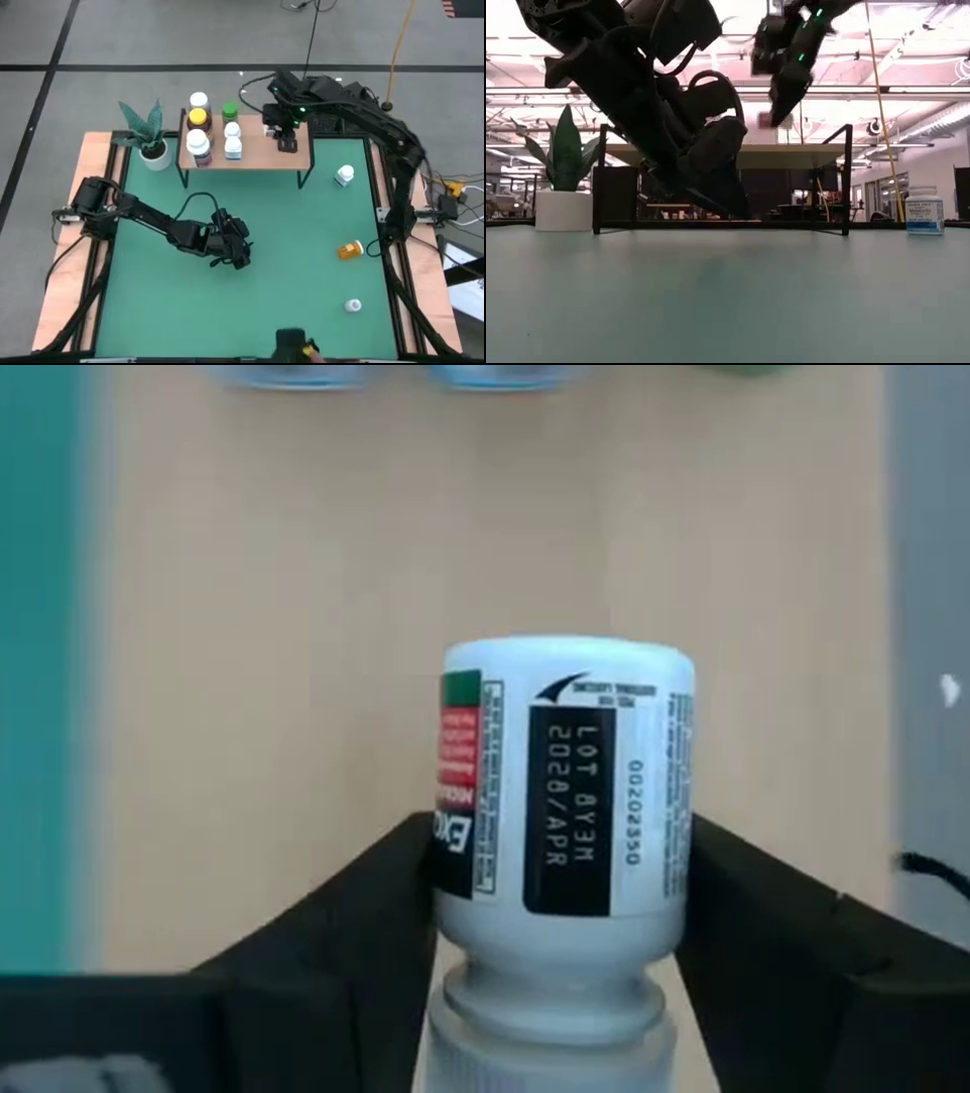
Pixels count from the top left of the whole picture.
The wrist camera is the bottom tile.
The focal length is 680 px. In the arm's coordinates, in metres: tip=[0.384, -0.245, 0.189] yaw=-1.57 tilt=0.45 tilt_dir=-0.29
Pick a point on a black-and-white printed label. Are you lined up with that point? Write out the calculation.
Black-and-white printed label: pixel (566, 832)
Spot straight below the gripper: (545, 832)
Error right in the picture ≈ -0.005 m, after correcting for the viewing angle (in raw pixels, the point is right of the landing spot)
Error up in the picture ≈ 0.003 m
Picture right, in the arm's axes = (cos(yaw), sin(yaw)) = (cos(-1.57), sin(-1.57)) = (0.001, -1.000)
Picture up, in the arm's axes = (-sin(yaw), cos(yaw)) = (1.000, 0.001)
Move = error right × picture right + error up × picture up = -0.005 × (0.001, -1.000) + 0.003 × (1.000, 0.001) = (0.003, 0.005) m
Goal = tip + move = (0.384, -0.245) + (0.003, 0.005) = (0.387, -0.240) m
Distance to move = √(0.003² + 0.005²) = 0.006 m
Lined up (within 0.02 m)? 0.006 < 0.02, so yes
